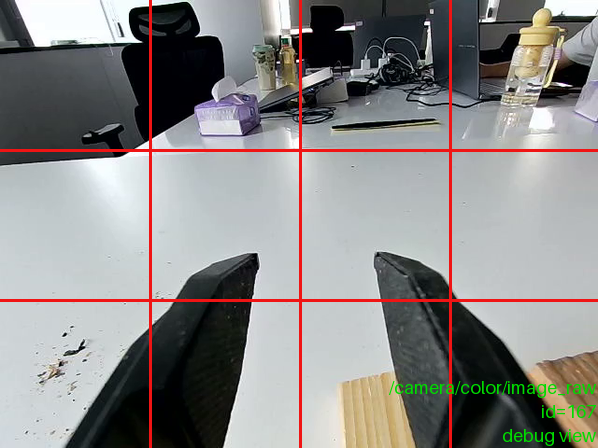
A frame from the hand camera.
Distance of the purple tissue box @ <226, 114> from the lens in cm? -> 61.7 cm.
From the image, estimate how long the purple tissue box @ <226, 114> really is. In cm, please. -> 14.4 cm.
